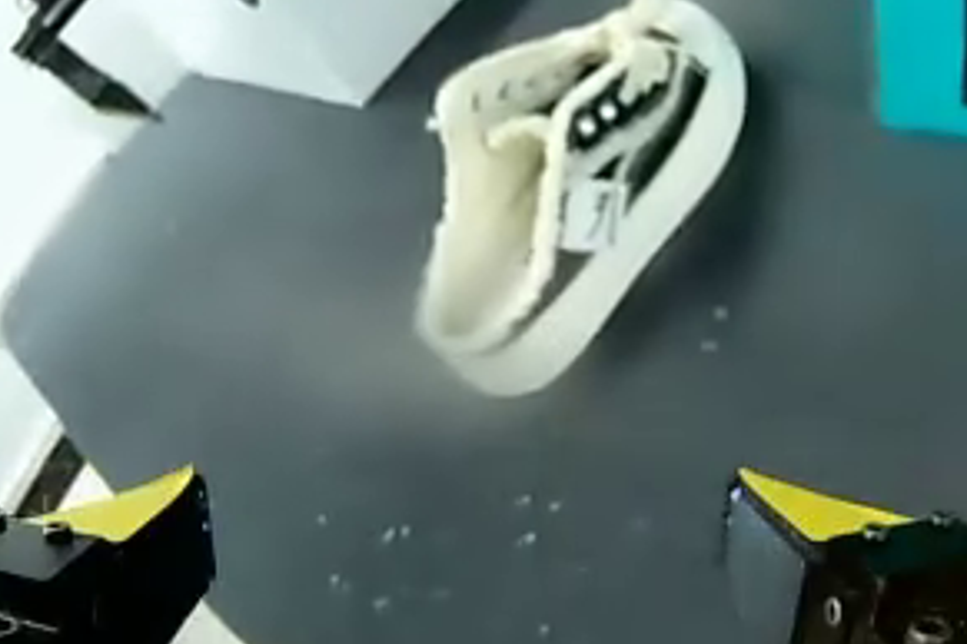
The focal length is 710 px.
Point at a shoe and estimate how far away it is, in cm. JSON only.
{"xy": [589, 134], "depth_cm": 31.9}
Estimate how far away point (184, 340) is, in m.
0.502
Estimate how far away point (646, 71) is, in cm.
34.2
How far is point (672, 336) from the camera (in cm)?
33.0
